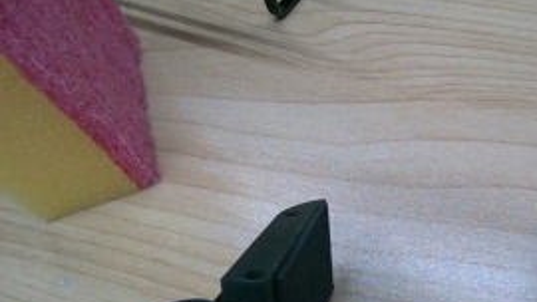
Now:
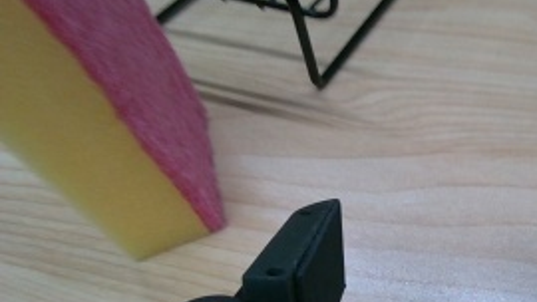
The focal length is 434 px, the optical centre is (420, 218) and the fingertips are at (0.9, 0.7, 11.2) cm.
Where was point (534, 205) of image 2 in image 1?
[525, 165]
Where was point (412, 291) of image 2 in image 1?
[381, 263]
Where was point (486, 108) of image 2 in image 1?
[473, 49]
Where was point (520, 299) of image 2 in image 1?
[506, 275]
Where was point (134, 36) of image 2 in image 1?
out of view
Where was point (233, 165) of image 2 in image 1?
[171, 108]
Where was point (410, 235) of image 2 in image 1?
[380, 196]
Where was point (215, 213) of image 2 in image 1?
[147, 168]
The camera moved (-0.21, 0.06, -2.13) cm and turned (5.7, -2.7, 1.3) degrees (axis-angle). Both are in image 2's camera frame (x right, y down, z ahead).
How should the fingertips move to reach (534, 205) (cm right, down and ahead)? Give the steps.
Same point in image 1: (525, 165)
Lens distortion: small, but the shift is too small to rely on once the turn is undone
Depth ~ 14.6 cm
Right of the camera = (x - centre x) * depth / focal length = (534 - 420) * 14.6 / 434 = 3.8 cm
Down from the camera = (y - centre y) * depth / focal length = (205 - 218) * 14.6 / 434 = -0.4 cm
Offset = (right, down, depth) - fingertips = (3.8, -0.4, 14.6) - (0.9, 0.7, 11.2) = (2.9, -1.1, 3.4) cm
Would the fingertips close on that exact spot? no
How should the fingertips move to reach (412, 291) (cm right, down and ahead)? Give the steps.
Same point in image 1: (381, 263)
Lens distortion: small
With the camera's turn undone = (381, 263) rotated by (-5.7, 2.7, -1.3) degrees = (403, 308)
Parallax in y = 308 - 291 = 17 px
Pixels from centre = 308 - 218 = 90 px
Depth = (focal length * move down - pixels from centre * move ahead) / parallax = (434 * 0.06 - 90 * (-2.13)) / 17 = (26.04 - (-191.7)) / 17 = 217.74 / 17 = 12.8 cm
Right of the camera = (x - centre x) * depth / focal length = (412 - 420) * 12.8 / 434 = -0.2 cm
Down from the camera = (y - centre y) * depth / focal length = (291 - 218) * 12.8 / 434 = 2.2 cm
Offset = (right, down, depth) - fingertips = (-0.2, 2.2, 12.8) - (0.9, 0.7, 11.2) = (-1.1, 1.5, 1.6) cm
Would the fingertips close on that exact spot? no
